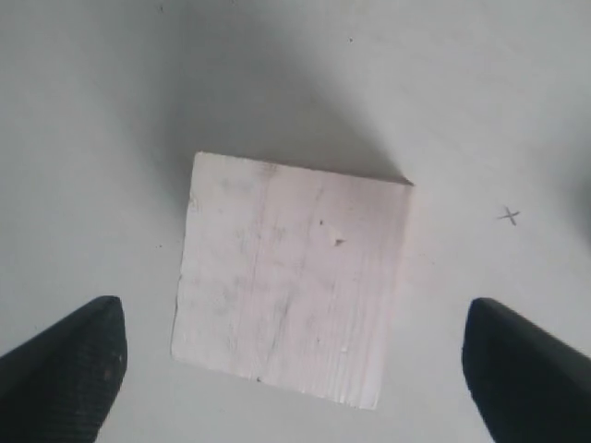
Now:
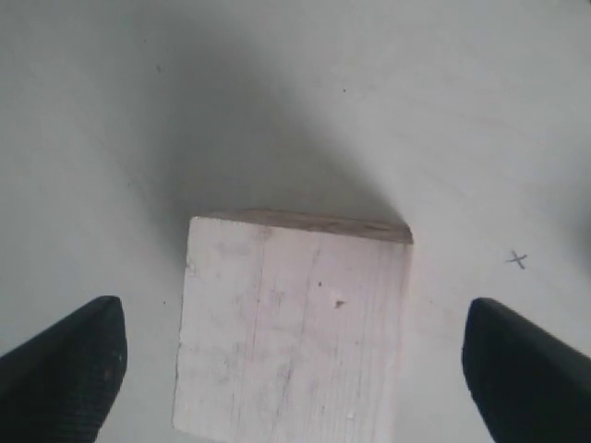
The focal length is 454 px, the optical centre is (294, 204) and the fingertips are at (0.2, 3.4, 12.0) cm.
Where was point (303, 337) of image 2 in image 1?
[303, 273]
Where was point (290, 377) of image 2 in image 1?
[287, 310]
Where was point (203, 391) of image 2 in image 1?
[202, 322]
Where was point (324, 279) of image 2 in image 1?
[326, 217]
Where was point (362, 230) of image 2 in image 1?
[364, 174]
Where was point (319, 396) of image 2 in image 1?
[314, 329]
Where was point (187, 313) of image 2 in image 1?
[189, 246]
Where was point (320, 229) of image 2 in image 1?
[324, 169]
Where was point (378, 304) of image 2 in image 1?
[376, 243]
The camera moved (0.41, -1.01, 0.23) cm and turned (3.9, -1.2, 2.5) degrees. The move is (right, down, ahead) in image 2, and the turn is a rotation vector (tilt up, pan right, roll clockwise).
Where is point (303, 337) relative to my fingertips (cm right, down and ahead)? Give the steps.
Same point in image 1: (303, 273)
Lens distortion: small
With the camera's turn undone = (303, 273) rotated by (-3.9, 1.2, -2.5) degrees = (316, 304)
Shift in y = 304 - 337 = -33 px
Pixels from centre = 304 - 204 = 100 px
Depth = (focal length × move down - pixels from centre × move ahead) / shift = (454 × (-1.01) - 100 × 0.23) / (-33) = (-458.54 - 23) / (-33) = -481.54 / (-33) = 14.6 cm
Right of the camera = (x - centre x) × depth / focal length = (303 - 294) × 14.6 / 454 = 0.3 cm
Down from the camera = (y - centre y) × depth / focal length = (337 - 204) × 14.6 / 454 = 4.3 cm
Offset = (right, down, depth) - fingertips = (0.3, 4.3, 14.6) - (0.2, 3.4, 12.0) = (0.1, 0.9, 2.6) cm
Would closing now pinch that exact spot? no
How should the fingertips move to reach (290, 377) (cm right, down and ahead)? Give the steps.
Same point in image 1: (287, 310)
Lens distortion: small
With the camera's turn undone = (287, 310) rotated by (-3.9, 1.2, -2.5) degrees = (302, 343)
Shift in y = 343 - 377 = -34 px
Pixels from centre = 343 - 204 = 139 px
Depth = (focal length × move down - pixels from centre × move ahead) / shift = (454 × (-1.01) - 139 × 0.23) / (-34) = (-458.54 - 31.97) / (-34) = -490.51 / (-34) = 14.4 cm
Right of the camera = (x - centre x) × depth / focal length = (290 - 294) × 14.4 / 454 = -0.1 cm
Down from the camera = (y - centre y) × depth / focal length = (377 - 204) × 14.4 / 454 = 5.5 cm
Offset = (right, down, depth) - fingertips = (-0.1, 5.5, 14.4) - (0.2, 3.4, 12.0) = (-0.3, 2.1, 2.4) cm
Would closing now pinch that exact spot? no
